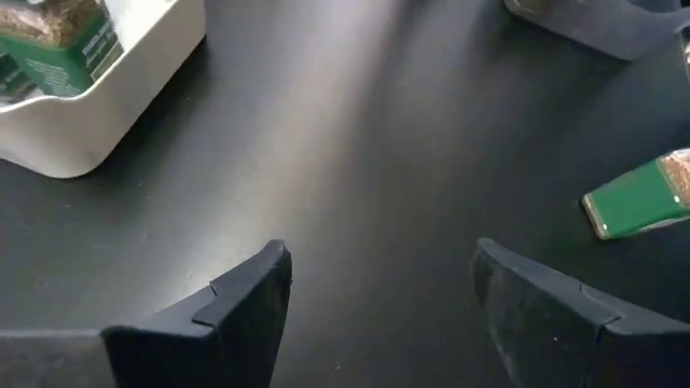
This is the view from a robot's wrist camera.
* **left or right the green-lidded jar seen at <638, 204>:** right
* **tool tip to the green-lidded jar seen at <638, 204> along axis (millimetres):** 154
